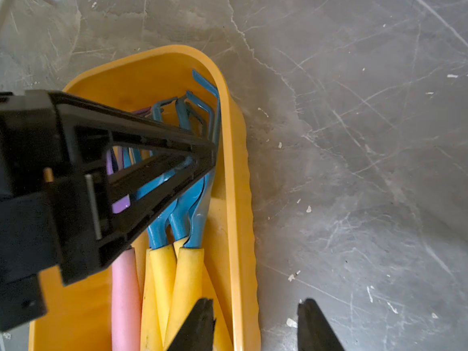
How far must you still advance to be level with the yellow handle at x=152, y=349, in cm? Roughly 5.7 cm.
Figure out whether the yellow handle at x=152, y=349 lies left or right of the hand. Left.
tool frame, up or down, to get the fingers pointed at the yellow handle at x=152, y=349 Down.
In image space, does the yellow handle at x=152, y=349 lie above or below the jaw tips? Below.
